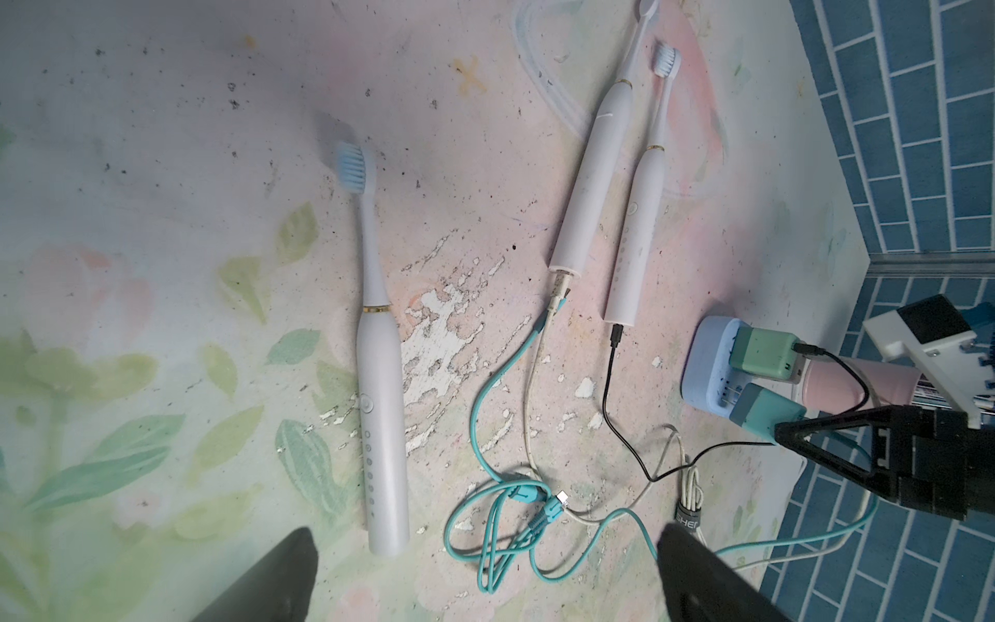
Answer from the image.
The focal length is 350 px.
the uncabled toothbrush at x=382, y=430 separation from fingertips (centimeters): 11.1
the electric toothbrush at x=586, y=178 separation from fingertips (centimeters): 23.2
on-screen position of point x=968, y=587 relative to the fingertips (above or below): below
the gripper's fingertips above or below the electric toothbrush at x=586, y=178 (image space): below
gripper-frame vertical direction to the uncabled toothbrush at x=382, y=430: down
